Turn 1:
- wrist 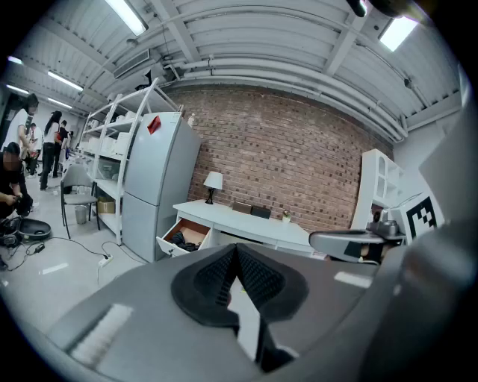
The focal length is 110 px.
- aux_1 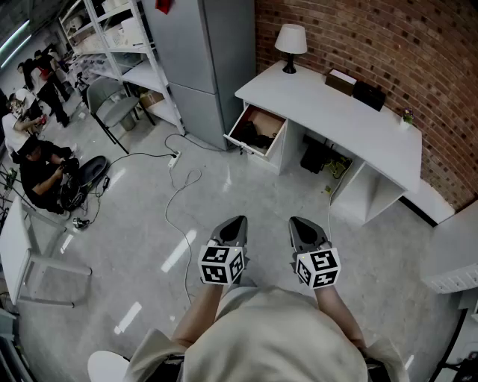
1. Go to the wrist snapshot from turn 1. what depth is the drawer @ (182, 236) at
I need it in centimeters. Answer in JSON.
{"answer_cm": 81}
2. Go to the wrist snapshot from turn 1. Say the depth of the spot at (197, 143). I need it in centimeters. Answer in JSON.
{"answer_cm": 128}
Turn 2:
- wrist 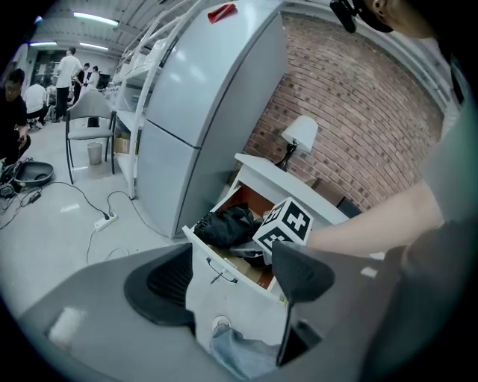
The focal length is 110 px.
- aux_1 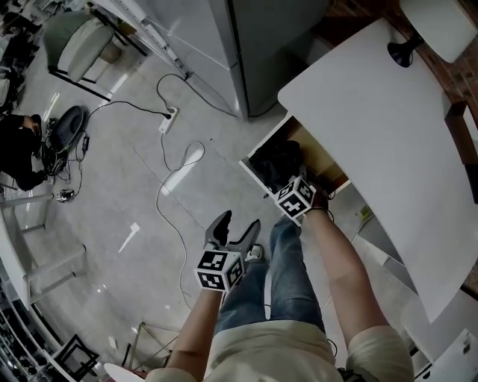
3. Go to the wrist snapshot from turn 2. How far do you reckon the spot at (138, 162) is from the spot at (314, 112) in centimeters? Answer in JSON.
{"answer_cm": 139}
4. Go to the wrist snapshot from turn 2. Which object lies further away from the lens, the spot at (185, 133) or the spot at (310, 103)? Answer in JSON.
{"answer": "spot at (310, 103)"}
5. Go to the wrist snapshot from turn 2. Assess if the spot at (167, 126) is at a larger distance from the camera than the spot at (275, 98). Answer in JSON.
{"answer": false}
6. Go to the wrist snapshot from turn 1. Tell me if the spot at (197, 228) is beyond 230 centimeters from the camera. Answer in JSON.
{"answer": false}
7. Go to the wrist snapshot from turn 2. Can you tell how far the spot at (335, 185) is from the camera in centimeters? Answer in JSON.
{"answer_cm": 72}
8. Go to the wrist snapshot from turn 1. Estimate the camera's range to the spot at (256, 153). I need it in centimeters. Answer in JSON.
{"answer_cm": 137}
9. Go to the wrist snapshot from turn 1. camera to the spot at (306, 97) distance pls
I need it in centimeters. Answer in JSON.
{"answer_cm": 131}
